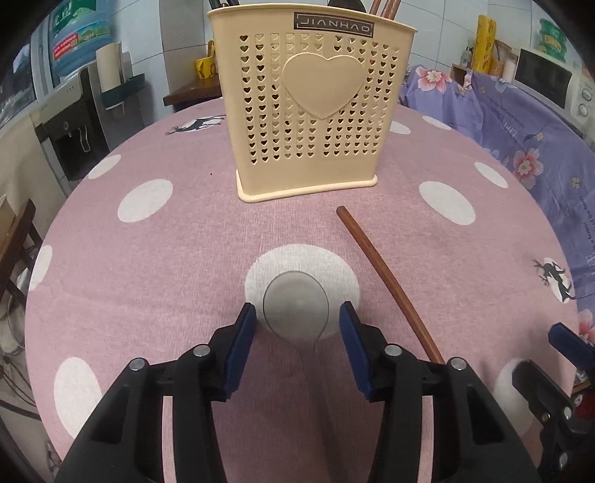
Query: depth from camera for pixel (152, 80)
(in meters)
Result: 0.545 m
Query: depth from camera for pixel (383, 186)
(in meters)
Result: 0.207 m
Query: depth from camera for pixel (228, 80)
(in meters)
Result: 0.106 m
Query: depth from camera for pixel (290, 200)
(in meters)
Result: 0.190 m
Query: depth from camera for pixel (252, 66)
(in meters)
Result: 0.101 m
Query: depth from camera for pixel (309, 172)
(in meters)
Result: 0.182 m
